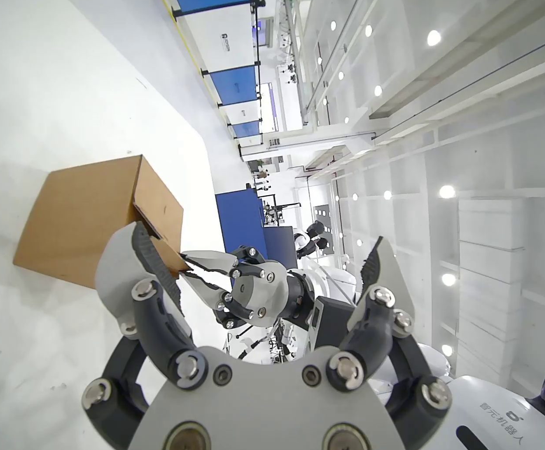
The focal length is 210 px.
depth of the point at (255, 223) 115.1cm
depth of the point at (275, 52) 592.3cm
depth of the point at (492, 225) 401.8cm
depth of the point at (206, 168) 65.3cm
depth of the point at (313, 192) 754.2cm
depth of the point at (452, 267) 488.3cm
